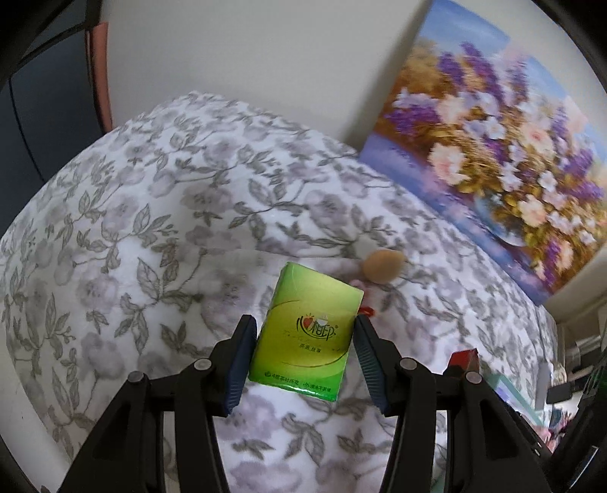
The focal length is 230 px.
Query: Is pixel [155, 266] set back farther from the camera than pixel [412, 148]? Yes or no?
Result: no
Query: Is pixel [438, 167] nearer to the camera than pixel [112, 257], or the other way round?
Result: pixel [112, 257]
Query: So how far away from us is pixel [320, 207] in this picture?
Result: 32.6 cm
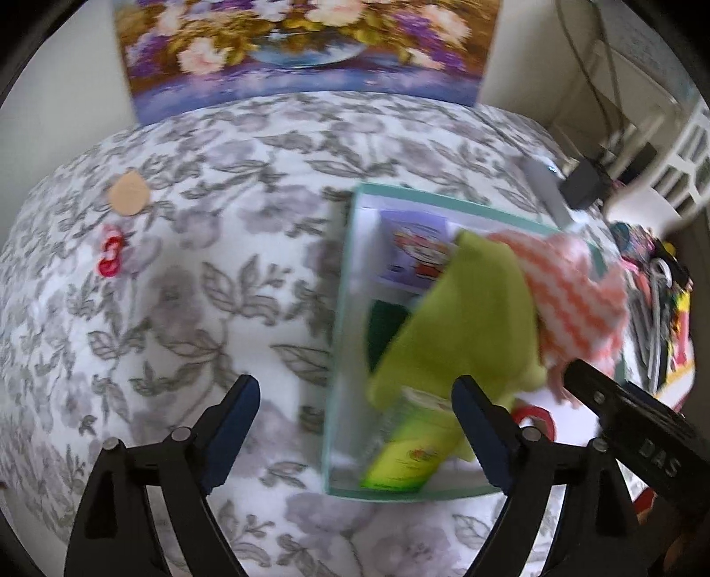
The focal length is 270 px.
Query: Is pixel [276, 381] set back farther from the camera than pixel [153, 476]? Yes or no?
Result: yes
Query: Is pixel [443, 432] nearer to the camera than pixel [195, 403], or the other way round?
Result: pixel [443, 432]
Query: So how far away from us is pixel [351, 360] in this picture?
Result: 18.9 cm
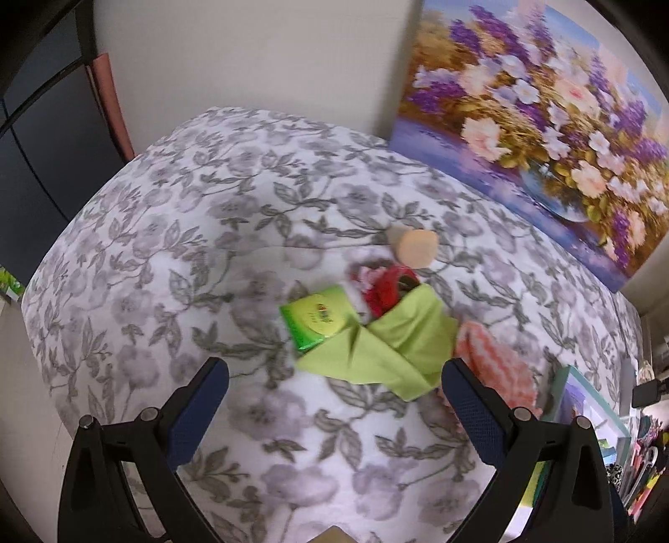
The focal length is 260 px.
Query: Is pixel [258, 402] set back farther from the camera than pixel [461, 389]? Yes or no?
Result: yes
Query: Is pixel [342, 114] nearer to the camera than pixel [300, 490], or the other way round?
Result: pixel [300, 490]
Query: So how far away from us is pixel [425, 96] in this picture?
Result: 30.5 cm
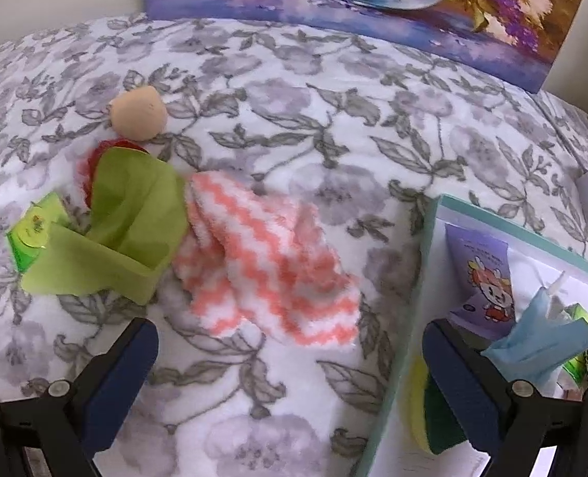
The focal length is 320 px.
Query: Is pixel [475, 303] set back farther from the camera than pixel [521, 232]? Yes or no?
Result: no
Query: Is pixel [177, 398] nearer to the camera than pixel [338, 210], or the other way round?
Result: pixel [177, 398]
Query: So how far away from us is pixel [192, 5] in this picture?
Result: 32.8 cm
